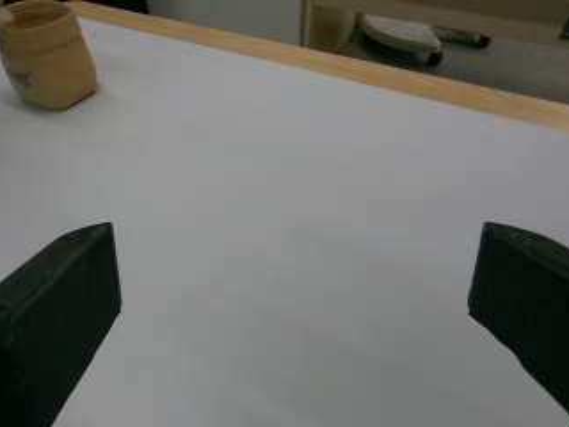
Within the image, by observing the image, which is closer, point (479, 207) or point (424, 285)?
point (424, 285)

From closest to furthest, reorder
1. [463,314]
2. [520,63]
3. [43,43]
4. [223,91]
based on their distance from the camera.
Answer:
[463,314], [43,43], [223,91], [520,63]

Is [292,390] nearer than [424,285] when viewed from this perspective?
Yes

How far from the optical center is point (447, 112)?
1.198 feet

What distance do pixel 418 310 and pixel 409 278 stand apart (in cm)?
2.2

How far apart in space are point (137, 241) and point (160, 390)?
0.331 feet

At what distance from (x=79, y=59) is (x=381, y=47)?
1773mm

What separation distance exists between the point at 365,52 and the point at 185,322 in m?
1.858

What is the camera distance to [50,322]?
6.3 cm

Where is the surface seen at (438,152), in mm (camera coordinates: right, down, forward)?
(125, -50, 324)

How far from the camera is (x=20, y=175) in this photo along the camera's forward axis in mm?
292

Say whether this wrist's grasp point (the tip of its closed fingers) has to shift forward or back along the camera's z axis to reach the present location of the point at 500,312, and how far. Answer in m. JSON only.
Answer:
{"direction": "back", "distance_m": 0.026}

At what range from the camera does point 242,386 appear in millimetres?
187

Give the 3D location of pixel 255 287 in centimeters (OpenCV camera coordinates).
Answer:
(-1.8, 4.3, 22.8)

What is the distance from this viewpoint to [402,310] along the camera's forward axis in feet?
0.722

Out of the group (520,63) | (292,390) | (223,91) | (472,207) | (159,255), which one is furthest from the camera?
(520,63)

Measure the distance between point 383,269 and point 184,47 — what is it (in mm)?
372

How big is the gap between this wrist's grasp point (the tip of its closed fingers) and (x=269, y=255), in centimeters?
13.3

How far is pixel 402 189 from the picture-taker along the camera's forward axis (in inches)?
11.46

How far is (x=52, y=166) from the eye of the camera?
299 mm

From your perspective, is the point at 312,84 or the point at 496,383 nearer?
the point at 496,383

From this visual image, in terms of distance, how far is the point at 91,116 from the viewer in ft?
1.153

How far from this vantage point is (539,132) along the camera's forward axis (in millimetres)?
346

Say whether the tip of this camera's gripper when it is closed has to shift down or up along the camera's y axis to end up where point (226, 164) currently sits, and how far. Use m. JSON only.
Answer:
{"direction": "up", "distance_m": 0.045}

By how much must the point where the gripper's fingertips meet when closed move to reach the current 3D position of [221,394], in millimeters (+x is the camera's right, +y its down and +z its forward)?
(-32, 81, 72)

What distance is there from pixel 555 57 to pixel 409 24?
67.3 centimetres

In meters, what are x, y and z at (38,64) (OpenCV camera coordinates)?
(-0.219, -0.132, 0.327)
